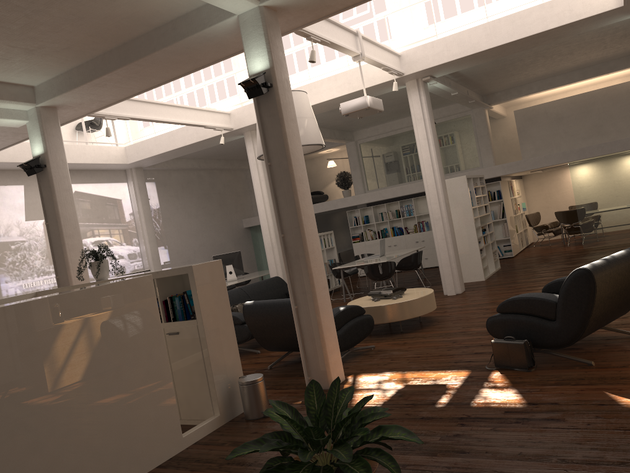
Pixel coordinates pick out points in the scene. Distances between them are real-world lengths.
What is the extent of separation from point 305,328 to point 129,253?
37.4 ft

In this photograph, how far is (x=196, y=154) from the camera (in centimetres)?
1890

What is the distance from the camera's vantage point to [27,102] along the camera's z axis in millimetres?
9242

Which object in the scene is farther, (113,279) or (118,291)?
(113,279)

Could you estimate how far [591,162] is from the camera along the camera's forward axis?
16.2m

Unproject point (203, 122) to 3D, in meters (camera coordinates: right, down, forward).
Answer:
(-2.71, -2.77, 13.37)

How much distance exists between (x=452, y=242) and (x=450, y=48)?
13.8 ft

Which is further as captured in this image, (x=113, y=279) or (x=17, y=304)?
(x=113, y=279)

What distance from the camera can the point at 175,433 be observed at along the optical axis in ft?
19.1

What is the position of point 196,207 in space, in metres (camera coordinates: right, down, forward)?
(-4.32, -1.06, 19.96)

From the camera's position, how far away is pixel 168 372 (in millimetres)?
5873

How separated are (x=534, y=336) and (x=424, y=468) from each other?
2.75m

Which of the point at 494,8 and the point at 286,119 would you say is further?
the point at 494,8

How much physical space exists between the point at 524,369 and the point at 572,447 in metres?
2.07

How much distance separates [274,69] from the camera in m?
7.03

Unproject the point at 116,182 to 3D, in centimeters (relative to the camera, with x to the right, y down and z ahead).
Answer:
(-615, -167, 1704)

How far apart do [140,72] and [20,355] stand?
17.9ft

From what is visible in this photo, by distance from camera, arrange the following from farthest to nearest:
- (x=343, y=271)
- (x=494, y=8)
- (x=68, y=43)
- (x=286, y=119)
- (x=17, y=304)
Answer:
(x=343, y=271)
(x=494, y=8)
(x=68, y=43)
(x=286, y=119)
(x=17, y=304)

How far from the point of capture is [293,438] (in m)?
4.26

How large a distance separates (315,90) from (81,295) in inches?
359

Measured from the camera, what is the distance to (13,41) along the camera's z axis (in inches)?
294

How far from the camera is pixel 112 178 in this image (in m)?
16.9

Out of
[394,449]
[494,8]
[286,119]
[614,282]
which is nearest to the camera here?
[394,449]
